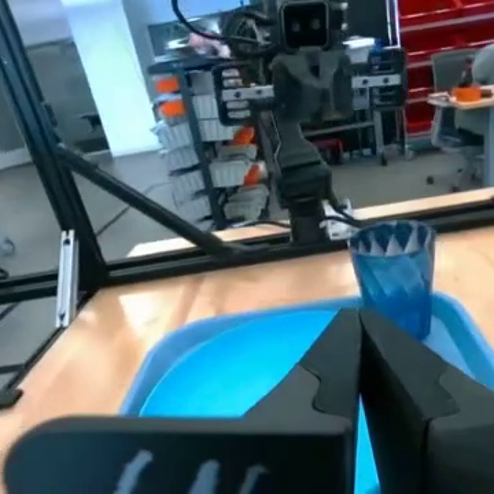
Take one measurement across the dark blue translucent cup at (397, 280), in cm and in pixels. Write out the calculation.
True size: about 7.0 cm
Endpoints: (358, 280), (431, 280)
Apparent size = 431 - 358 = 73 px
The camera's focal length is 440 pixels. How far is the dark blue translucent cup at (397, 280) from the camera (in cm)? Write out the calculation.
Depth = focal length * true size / apparent size = 440 * 7.0 / 73 = 42.2 cm
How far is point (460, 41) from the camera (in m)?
3.59
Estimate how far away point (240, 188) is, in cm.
291.7
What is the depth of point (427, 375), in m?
0.07
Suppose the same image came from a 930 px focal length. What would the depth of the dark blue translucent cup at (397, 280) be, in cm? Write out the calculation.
Depth = focal length * true size / apparent size = 930 * 7.0 / 73 = 89.2 cm
